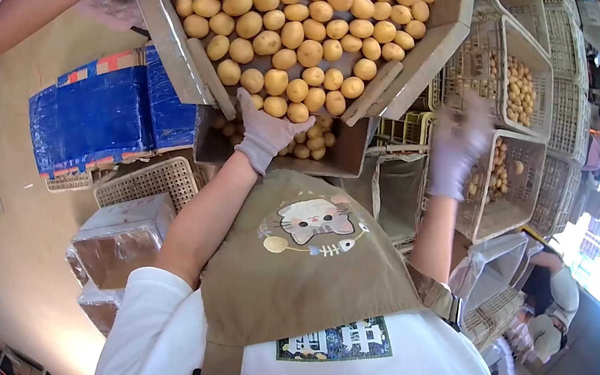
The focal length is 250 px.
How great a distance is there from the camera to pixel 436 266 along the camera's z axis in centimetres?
34.7

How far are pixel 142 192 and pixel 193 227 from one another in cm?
83.3

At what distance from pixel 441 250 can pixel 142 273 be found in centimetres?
41.7

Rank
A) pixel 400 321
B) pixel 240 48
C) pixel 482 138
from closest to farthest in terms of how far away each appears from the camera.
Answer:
pixel 400 321, pixel 482 138, pixel 240 48

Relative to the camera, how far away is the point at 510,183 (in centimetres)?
88.2

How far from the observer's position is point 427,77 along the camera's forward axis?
37.4 centimetres

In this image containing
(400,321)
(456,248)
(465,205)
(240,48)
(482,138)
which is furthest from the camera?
(456,248)

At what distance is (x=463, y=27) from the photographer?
323mm

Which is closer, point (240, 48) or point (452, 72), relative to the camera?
point (240, 48)

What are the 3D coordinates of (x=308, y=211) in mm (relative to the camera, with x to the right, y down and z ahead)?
(11, 31, 324)

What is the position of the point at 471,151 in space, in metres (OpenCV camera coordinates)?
(0.257, -0.053, 0.307)

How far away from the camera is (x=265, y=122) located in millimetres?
412

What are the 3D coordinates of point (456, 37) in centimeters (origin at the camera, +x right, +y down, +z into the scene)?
(29.7, -28.2, 33.5)

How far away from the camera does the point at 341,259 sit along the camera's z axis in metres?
0.247

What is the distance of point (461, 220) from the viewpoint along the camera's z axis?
26.63 inches

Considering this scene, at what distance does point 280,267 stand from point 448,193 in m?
0.278

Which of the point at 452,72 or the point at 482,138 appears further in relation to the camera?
the point at 452,72

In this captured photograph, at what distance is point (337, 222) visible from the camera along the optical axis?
29.9 centimetres

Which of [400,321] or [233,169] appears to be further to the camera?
[233,169]

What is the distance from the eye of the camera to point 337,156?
728mm

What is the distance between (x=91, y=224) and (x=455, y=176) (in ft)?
3.562

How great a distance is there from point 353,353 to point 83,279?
5.203ft

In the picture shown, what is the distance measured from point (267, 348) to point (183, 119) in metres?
0.750
